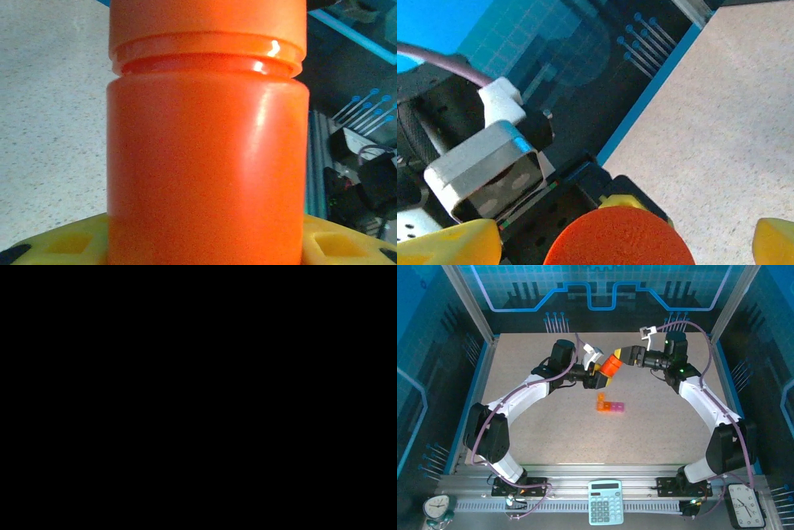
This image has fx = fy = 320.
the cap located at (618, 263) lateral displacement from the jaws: Left by 2 millimetres
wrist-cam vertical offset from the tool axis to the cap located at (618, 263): Down by 8 millimetres
